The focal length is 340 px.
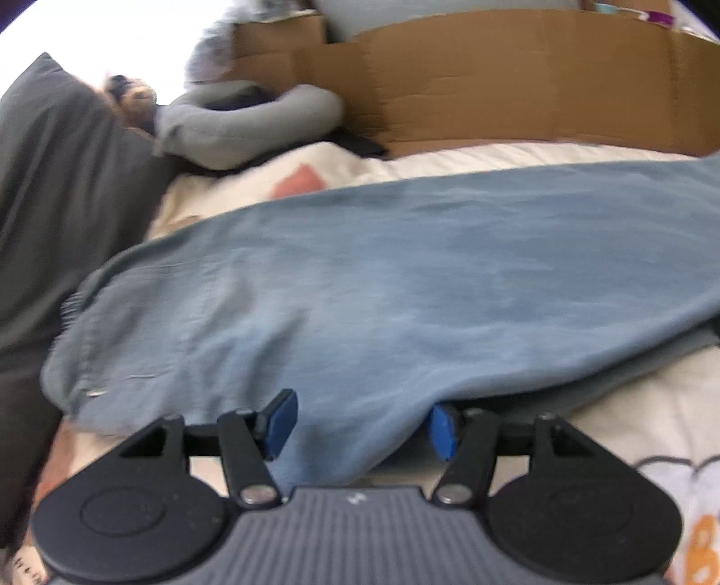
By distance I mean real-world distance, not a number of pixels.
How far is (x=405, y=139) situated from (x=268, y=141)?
10.38 inches

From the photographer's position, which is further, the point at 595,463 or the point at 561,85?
the point at 561,85

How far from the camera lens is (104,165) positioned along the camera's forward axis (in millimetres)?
326

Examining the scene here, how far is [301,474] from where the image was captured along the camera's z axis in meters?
0.142

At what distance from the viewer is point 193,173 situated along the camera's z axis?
0.419 meters

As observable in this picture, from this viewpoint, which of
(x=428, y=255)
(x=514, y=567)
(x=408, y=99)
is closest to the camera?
(x=514, y=567)

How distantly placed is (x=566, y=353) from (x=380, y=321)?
11.7cm

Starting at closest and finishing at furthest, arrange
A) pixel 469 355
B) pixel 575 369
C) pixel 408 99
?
pixel 575 369
pixel 469 355
pixel 408 99

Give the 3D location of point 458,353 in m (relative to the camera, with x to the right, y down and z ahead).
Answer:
(0.058, 0.018, 0.182)

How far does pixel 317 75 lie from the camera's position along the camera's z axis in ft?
1.532

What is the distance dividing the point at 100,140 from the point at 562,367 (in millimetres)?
557

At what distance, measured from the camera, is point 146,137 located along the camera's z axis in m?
0.378

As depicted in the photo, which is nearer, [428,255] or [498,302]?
[498,302]

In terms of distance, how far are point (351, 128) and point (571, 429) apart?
1.968 feet

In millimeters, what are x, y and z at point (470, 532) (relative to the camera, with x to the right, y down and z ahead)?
(21, 38, 49)

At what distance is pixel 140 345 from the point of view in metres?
0.247

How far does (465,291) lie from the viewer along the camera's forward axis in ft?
0.711

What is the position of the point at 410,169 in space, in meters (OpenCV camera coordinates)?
(0.068, -0.181, 0.373)

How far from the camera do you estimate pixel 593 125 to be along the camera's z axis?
14.65 inches

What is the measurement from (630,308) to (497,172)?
0.188 m

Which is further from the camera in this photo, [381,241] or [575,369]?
[381,241]

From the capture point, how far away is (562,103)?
0.374 metres

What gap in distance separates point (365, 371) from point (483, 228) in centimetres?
15.3
